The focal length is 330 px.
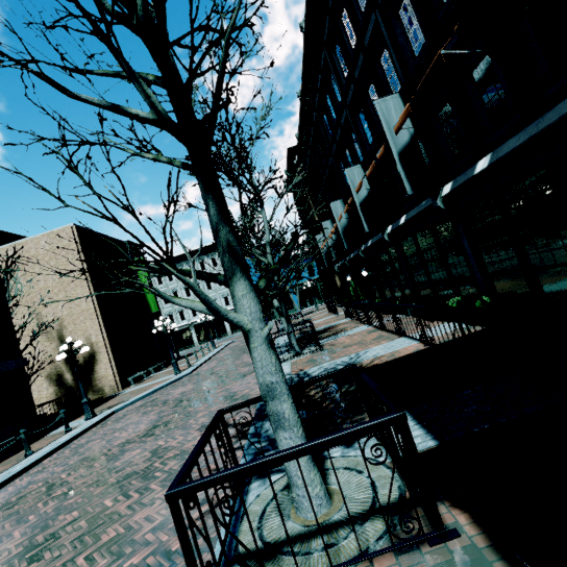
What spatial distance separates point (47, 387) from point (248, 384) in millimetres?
18189

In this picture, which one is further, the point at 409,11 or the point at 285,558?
the point at 409,11

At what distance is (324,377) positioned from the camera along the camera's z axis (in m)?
4.68

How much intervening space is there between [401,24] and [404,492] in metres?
10.7

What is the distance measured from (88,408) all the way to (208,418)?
8.79 metres

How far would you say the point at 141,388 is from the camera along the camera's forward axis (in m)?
20.0

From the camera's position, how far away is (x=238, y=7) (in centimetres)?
329

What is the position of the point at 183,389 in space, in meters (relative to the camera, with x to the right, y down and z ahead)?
(-4.49, 4.76, 15.18)

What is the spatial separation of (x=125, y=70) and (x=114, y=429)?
11.8m

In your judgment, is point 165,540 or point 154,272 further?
point 165,540

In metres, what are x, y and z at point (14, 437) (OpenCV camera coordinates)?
(-10.07, 5.74, 12.68)

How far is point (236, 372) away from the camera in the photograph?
49.0 ft

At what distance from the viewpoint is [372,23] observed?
997 centimetres

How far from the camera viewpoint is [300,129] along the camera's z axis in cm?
2312

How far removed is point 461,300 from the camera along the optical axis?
1000 centimetres

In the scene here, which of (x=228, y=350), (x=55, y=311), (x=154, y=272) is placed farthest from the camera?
(x=228, y=350)

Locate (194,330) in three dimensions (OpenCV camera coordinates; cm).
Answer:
(-1289, 683, 4841)

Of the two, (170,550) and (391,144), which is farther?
(391,144)

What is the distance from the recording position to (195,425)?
878 centimetres

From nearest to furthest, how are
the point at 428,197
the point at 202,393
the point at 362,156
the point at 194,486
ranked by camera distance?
the point at 194,486 → the point at 428,197 → the point at 202,393 → the point at 362,156

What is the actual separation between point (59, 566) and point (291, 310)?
43.7 m

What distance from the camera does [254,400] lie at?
15.4 ft

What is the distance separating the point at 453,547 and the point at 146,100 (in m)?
4.91
